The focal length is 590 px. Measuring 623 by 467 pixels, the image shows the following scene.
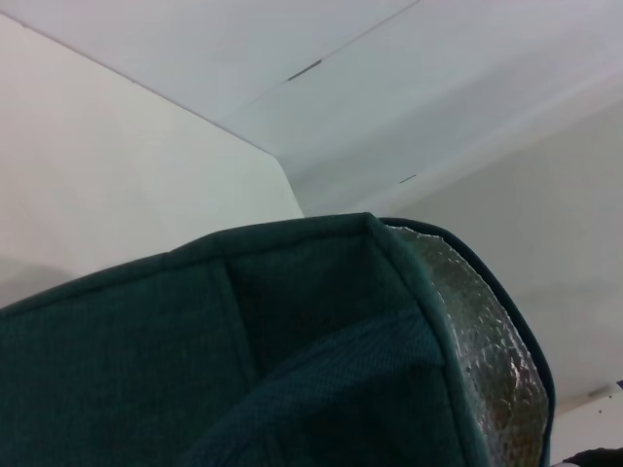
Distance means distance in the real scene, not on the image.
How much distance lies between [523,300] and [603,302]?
0.606 feet

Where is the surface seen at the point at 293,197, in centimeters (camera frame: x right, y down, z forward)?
(-1.7, -5.6, 86.7)

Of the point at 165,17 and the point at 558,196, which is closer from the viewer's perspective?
the point at 165,17

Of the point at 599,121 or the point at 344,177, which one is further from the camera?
the point at 599,121

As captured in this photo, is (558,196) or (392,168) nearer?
(392,168)

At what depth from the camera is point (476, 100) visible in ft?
3.16

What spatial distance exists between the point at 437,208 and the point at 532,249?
0.25 m

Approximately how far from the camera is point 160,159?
0.52 metres

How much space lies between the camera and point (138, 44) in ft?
1.60

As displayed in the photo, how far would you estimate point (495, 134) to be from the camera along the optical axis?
1227 mm

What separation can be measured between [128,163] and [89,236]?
10.6cm

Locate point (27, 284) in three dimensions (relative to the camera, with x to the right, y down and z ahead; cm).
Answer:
(-14.0, 2.4, 30.3)

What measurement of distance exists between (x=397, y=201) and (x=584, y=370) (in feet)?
2.06

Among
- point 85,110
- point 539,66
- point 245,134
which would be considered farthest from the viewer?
point 539,66

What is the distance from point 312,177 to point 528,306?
0.78 meters

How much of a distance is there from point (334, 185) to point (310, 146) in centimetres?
25.2

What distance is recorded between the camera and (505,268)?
4.912 feet

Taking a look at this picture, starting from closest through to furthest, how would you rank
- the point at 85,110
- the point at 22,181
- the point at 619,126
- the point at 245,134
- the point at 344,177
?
the point at 22,181 → the point at 85,110 → the point at 245,134 → the point at 344,177 → the point at 619,126

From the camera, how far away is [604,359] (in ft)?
4.87

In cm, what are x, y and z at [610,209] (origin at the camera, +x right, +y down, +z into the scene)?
(73.2, -6.4, 143.7)

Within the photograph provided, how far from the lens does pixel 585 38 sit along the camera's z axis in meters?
0.89

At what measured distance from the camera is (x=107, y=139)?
0.45m

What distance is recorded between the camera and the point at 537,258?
4.861 ft
